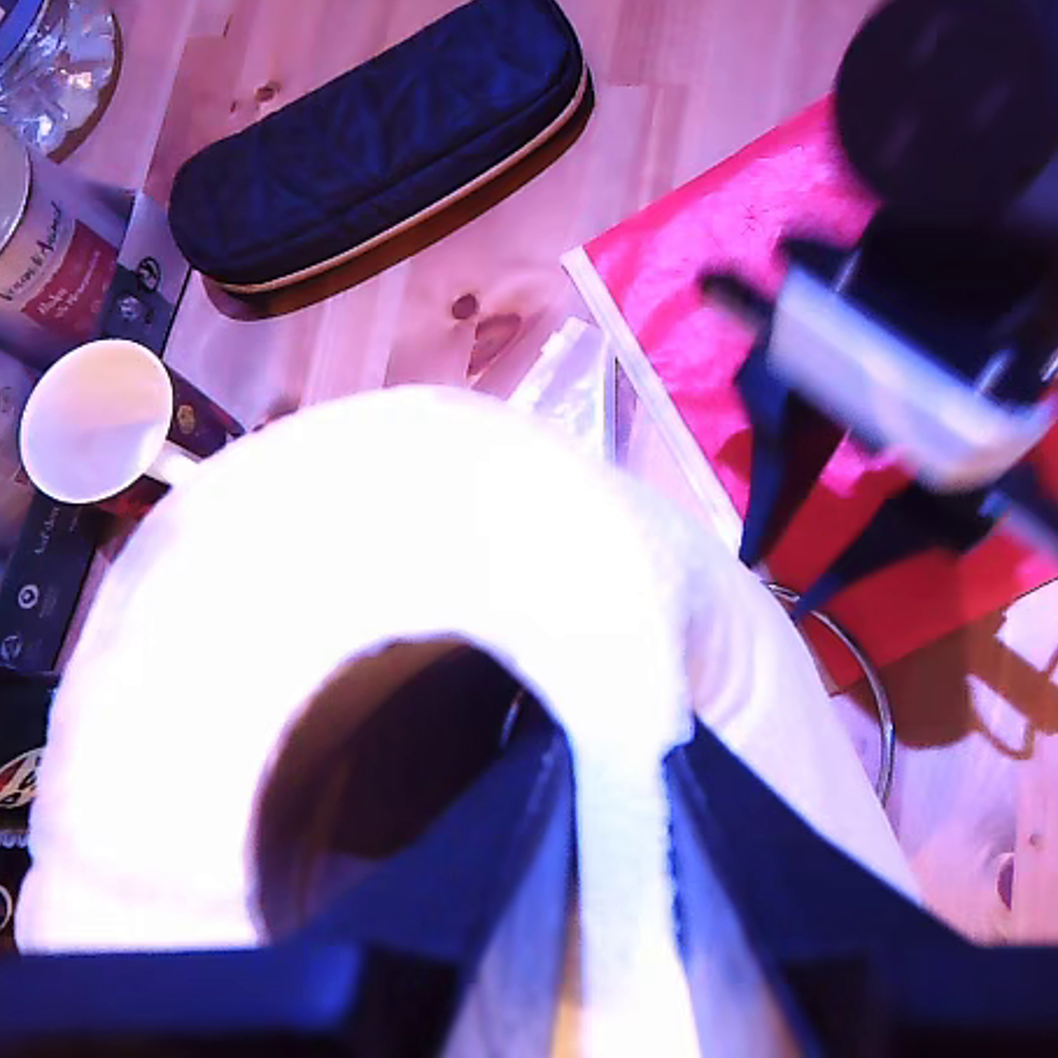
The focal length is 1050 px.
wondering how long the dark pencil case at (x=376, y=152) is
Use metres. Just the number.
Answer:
0.230
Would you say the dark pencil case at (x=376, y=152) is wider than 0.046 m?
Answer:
yes
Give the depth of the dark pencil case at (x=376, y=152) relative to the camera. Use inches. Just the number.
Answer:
21.3
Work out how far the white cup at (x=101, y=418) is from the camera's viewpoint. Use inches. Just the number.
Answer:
20.0
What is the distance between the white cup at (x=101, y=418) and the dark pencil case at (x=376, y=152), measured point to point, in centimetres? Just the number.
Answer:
19.0
